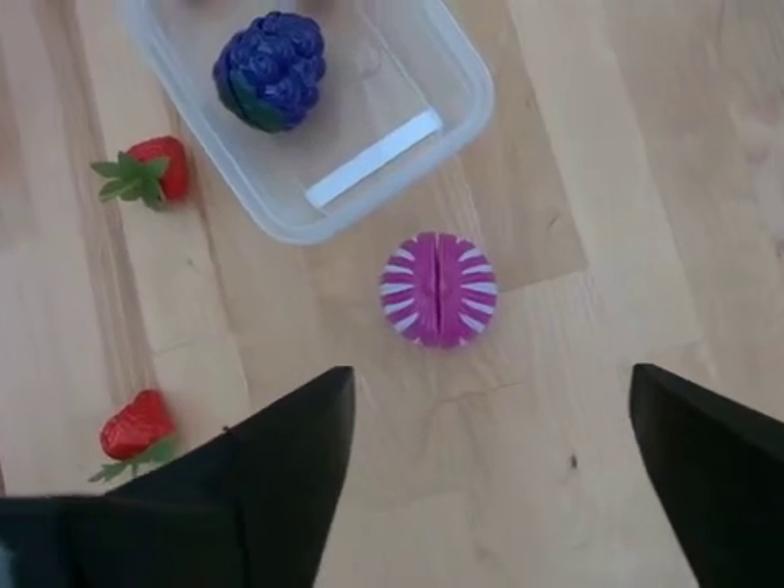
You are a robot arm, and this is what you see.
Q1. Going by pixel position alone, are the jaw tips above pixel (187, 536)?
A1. Yes.

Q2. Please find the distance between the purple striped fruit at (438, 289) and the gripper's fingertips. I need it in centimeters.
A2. 12.6 cm.

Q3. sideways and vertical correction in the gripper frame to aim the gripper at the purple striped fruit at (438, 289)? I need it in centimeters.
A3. 1.2 cm to the left, 2.3 cm down.

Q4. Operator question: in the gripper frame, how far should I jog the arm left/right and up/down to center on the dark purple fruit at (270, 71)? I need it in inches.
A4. 3.5 in to the left, 2.7 in up.

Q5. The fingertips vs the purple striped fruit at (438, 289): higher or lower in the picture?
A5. Lower.

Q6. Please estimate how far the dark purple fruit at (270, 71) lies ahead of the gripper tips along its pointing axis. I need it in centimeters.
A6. 16.5 cm.

